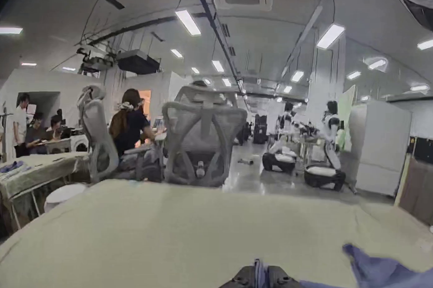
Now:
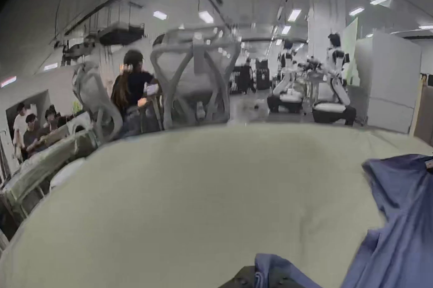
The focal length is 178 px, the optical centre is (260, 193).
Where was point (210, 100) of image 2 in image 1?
[211, 159]
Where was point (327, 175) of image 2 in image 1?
[313, 256]
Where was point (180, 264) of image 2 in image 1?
out of view
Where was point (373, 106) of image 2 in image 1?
[362, 171]
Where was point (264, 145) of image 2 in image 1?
[260, 220]
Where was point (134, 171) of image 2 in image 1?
[139, 225]
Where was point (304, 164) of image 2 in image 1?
[294, 244]
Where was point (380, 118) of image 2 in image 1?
[368, 183]
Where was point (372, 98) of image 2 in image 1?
[362, 163]
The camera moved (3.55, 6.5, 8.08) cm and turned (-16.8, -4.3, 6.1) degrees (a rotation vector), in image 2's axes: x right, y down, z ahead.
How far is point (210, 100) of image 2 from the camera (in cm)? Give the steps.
Match in image 1: (211, 159)
Lens distortion: too large to triangulate
Estimated depth ≈ 103.7 cm
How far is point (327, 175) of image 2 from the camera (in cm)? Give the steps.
Match in image 1: (313, 256)
Lens distortion: too large to triangulate
Estimated depth ≈ 42.4 cm
